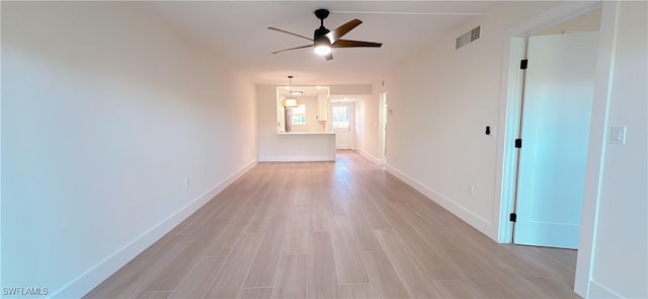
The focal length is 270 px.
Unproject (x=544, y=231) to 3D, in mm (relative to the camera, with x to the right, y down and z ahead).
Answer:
(2125, 791, 2566)

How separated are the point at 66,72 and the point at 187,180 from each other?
6.30 ft

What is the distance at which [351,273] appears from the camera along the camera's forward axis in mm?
2119

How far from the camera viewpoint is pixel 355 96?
8531 mm

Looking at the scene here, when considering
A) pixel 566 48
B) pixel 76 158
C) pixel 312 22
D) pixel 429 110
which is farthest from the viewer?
pixel 429 110

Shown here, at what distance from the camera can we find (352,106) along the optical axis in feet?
37.8

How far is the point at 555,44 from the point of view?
235cm

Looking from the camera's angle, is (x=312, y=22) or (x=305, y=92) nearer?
(x=312, y=22)

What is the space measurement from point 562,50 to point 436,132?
1764 millimetres

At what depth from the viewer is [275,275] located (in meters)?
2.11

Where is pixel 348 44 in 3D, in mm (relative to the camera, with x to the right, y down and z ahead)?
(270, -1145, 2893)

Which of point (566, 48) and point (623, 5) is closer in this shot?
point (623, 5)

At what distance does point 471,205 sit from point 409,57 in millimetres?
2856

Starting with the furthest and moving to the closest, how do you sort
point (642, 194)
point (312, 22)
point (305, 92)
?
1. point (305, 92)
2. point (312, 22)
3. point (642, 194)

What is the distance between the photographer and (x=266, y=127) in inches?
316

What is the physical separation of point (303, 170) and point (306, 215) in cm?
323

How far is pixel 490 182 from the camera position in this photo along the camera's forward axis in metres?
2.81

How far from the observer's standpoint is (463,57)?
3273mm

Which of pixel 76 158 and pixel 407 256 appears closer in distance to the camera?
pixel 76 158

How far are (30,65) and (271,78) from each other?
5.33 metres

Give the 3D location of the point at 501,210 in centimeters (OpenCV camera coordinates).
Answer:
(177, 60, 265)

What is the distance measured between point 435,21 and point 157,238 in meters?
3.84

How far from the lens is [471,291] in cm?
189
